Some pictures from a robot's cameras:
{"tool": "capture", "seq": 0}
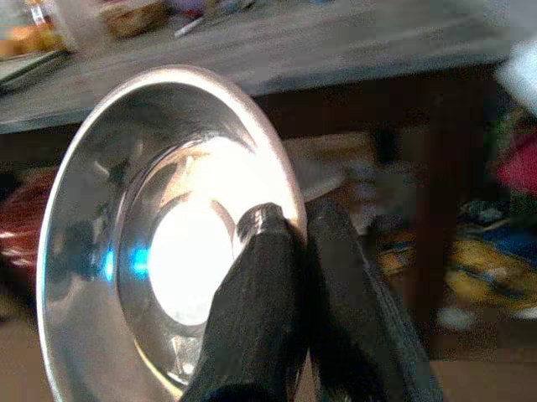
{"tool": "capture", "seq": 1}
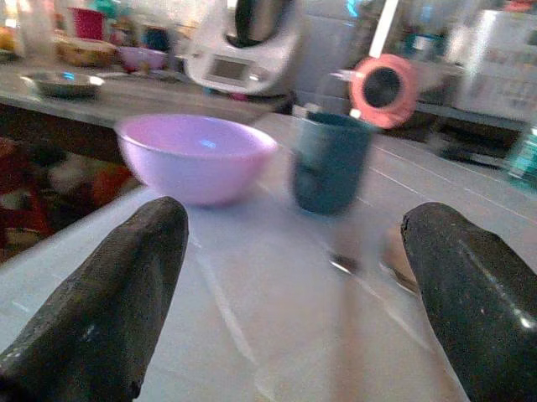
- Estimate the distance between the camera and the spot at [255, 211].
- In camera coordinates, the spot at [255, 211] has a depth of 33.0 centimetres.
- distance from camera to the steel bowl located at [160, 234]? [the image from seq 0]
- The estimated depth of the steel bowl located at [160, 234] from the camera is 16.3 centimetres.
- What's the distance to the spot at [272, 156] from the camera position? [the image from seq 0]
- The scene depth at the spot at [272, 156] is 9.1 centimetres.
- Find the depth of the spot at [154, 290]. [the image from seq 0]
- The z-distance from the camera to the spot at [154, 290] is 16.1 centimetres.
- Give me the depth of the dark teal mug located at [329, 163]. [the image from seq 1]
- Looking through the camera, the dark teal mug located at [329, 163] is about 30.8 centimetres away.
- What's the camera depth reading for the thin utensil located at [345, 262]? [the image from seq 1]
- The distance from the camera to the thin utensil located at [345, 262] comes out to 27.9 centimetres.
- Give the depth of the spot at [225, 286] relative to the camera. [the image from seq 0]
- Looking through the camera, the spot at [225, 286] is about 6.8 centimetres away.
